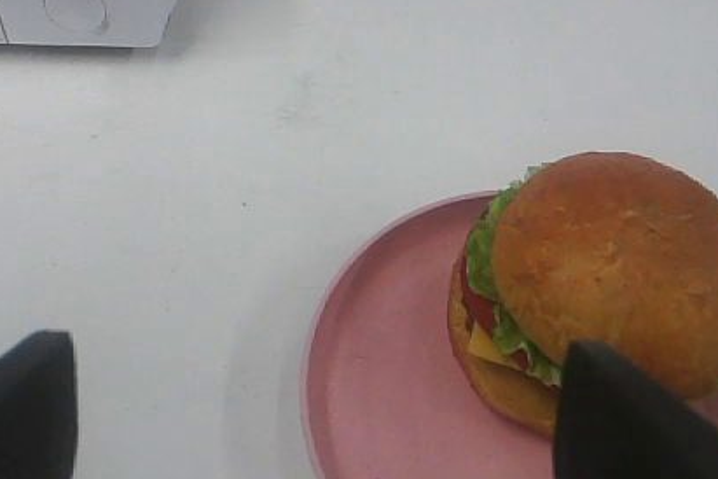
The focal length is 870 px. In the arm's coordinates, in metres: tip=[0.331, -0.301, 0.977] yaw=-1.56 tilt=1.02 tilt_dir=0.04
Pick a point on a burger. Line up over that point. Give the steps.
Burger: pixel (608, 287)
Spot straight below the gripper: below the picture
Gap right in the picture ≈ 0.099 m
Gap up in the picture ≈ 0.107 m
Picture right, in the arm's axes = (cos(yaw), sin(yaw)) = (cos(-1.56), sin(-1.56)) = (0.011, -1.000)
Picture up, in the arm's axes = (-sin(yaw), cos(yaw)) = (1.000, 0.011)
Move = gap right * picture right + gap up * picture up = 0.099 * (0.011, -1.000) + 0.107 * (1.000, 0.011) = (0.108, -0.098) m
Target = tip + move = (0.331, -0.301) + (0.108, -0.098) = (0.439, -0.399) m
Length of the move = sqrt(0.108^2 + (-0.098)^2) = 0.146 m
Lined up already (within 0.02 m)? 0.146 >= 0.02, so no
